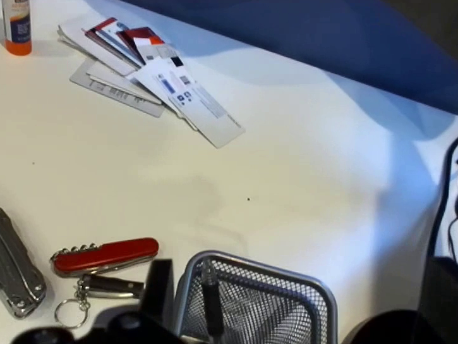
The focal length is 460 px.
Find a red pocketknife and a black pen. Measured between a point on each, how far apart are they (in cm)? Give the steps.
Red pocketknife: at (107, 255), depth ≈ 39.6 cm
Black pen: at (213, 310), depth ≈ 29.0 cm
Difference across the image ≈ 9.4 cm
Depth difference = 39.6 - 29.0 = 10.6 cm
Total distance = √(difference across the image² + depth difference²) = √(9.4² + 10.6²) = 14.2 cm
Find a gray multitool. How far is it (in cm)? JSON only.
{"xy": [4, 264], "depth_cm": 36.4}
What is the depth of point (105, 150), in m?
0.466
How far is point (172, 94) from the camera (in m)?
0.521
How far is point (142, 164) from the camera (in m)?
0.468
